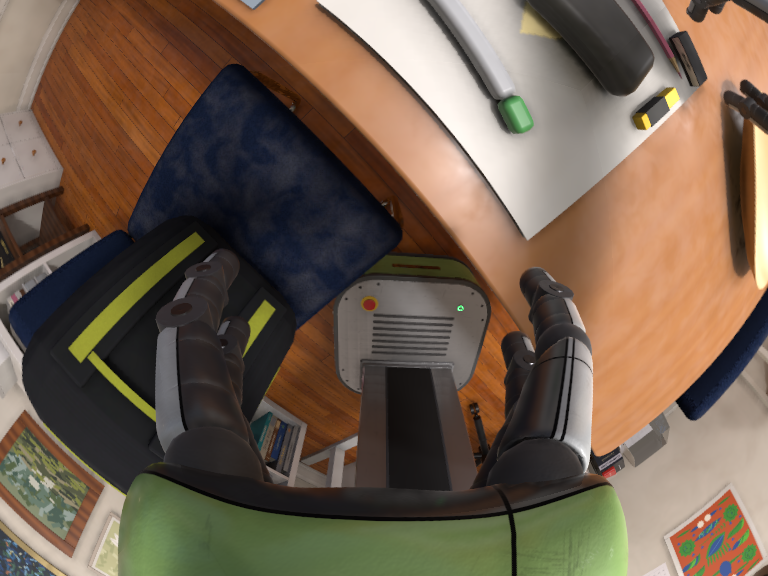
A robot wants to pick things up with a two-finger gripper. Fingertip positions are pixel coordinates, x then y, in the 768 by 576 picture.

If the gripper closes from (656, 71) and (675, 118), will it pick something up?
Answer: Yes

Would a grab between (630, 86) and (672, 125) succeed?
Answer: Yes

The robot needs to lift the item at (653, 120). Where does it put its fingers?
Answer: [[645, 88], [661, 126]]

